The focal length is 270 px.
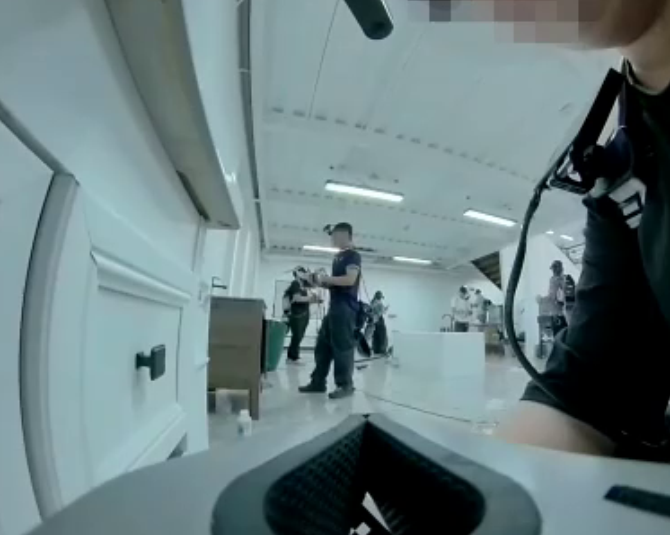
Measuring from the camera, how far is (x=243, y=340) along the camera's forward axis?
153.8 cm

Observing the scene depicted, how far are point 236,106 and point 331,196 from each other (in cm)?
246.6

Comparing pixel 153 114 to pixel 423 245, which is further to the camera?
pixel 423 245

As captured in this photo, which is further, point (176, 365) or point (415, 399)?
point (415, 399)

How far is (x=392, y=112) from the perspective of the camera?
2.77 meters

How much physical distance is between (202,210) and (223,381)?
4.556 feet

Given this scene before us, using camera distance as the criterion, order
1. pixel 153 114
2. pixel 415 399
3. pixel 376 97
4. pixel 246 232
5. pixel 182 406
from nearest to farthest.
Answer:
pixel 153 114 < pixel 182 406 < pixel 415 399 < pixel 376 97 < pixel 246 232

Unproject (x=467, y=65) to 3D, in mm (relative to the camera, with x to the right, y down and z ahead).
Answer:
(1182, -1925, 2040)

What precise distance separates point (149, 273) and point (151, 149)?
4.39 inches

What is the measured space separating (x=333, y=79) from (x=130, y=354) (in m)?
2.97

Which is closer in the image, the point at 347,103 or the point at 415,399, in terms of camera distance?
the point at 415,399

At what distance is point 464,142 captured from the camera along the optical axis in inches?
120.60

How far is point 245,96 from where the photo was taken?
2455mm

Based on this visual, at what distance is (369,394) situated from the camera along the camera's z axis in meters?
2.35

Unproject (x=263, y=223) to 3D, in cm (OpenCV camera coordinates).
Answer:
(-133.0, -81.6, 497.7)

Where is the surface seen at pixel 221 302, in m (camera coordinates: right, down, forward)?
(-0.662, 0.198, 1.536)

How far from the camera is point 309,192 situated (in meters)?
4.56

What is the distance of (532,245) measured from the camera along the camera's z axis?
4.53m

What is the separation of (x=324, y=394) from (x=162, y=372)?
7.538 ft

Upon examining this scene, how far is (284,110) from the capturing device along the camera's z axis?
2.85 m

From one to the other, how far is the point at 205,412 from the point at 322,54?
2816 mm

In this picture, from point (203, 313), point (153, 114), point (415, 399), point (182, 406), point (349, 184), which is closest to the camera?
point (153, 114)

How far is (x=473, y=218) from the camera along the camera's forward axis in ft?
14.69
